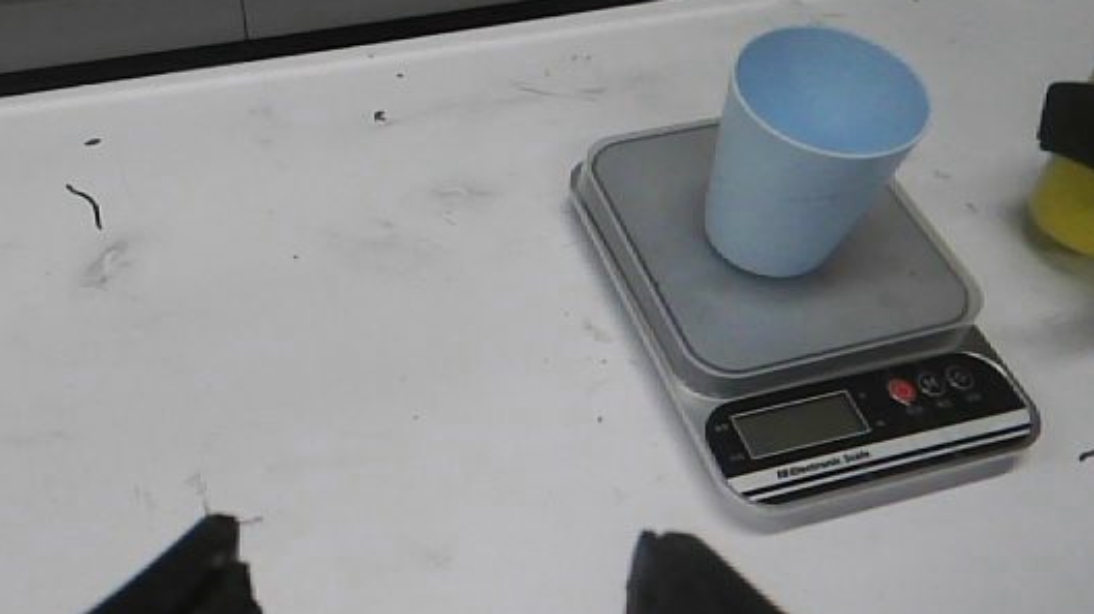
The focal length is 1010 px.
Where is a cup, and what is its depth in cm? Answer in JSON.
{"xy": [824, 112], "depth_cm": 42.8}
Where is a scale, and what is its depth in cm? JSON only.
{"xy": [838, 387], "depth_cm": 42.6}
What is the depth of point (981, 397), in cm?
43.0
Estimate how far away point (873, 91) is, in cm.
40.9
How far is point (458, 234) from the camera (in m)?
0.50
